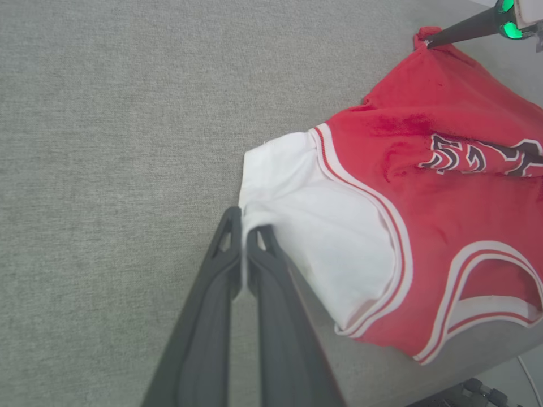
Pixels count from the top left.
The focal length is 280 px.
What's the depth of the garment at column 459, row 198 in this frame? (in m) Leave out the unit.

0.242

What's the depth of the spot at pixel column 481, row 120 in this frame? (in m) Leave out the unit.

0.238

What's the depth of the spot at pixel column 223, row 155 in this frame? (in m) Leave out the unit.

0.190

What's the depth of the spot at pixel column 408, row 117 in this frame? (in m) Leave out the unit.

0.226

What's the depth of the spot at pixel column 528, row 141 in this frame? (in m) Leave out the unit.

0.247

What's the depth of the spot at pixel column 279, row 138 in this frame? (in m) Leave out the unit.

0.200

